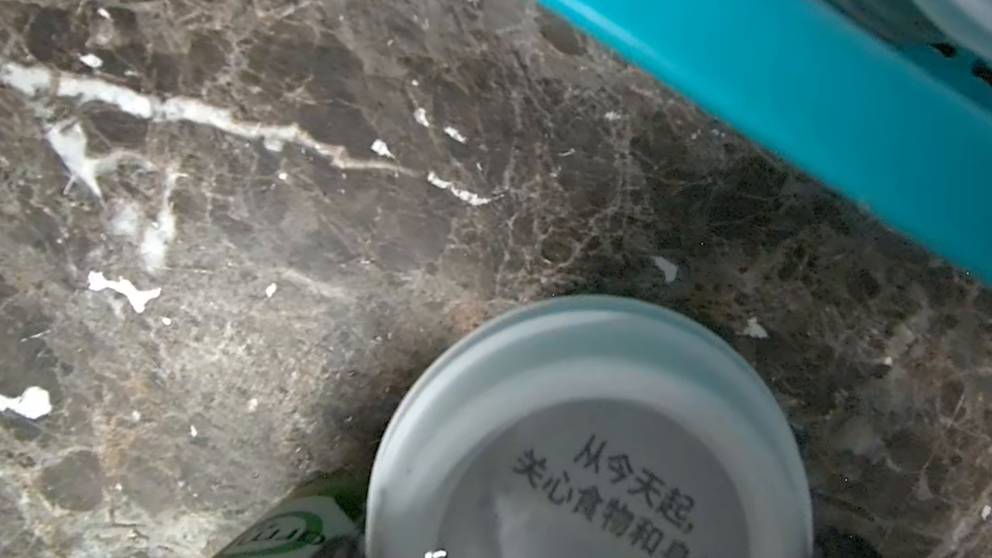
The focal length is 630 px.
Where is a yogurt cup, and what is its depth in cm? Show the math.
Position in the image: (591, 522)
Edge pixels: (367, 521), (811, 521)
Apparent span = 811 - 367 = 444 px
True span: about 6.7 cm
Depth = focal length * true span / apparent span = 630 * 6.7 / 444 = 9.5 cm
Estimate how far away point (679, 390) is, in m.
0.092
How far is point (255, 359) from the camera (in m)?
0.167
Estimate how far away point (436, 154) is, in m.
0.165
